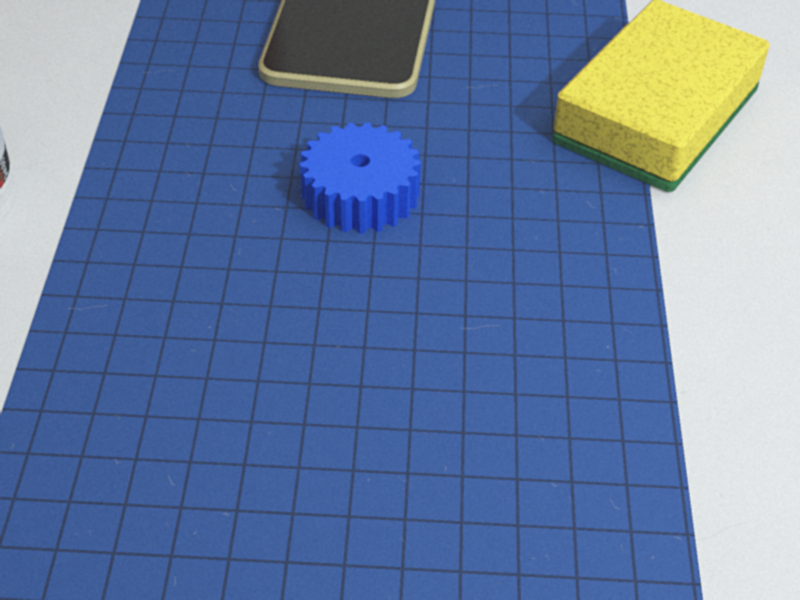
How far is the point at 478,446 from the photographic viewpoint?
1.540 ft

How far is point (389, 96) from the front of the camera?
60.9 cm

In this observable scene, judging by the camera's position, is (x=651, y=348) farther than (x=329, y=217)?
No

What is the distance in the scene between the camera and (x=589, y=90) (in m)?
0.571

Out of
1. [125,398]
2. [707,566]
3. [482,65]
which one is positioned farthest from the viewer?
[482,65]

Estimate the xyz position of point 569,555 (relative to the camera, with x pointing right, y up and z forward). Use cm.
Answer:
(5.8, -8.8, 43.8)

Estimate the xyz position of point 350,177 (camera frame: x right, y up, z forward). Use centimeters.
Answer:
(-2.1, 5.2, 54.2)

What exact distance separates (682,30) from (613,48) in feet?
0.125

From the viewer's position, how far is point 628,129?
558 millimetres

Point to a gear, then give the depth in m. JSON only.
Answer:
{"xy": [360, 177], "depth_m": 0.543}

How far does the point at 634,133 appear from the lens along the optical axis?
557 mm

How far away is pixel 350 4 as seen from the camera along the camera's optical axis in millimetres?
651

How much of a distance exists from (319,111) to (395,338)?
14.8 centimetres

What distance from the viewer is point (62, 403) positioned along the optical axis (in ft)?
1.572

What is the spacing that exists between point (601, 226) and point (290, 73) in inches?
6.68

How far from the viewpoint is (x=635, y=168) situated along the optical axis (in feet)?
1.871

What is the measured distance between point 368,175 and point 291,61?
0.103m

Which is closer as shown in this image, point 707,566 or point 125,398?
point 707,566
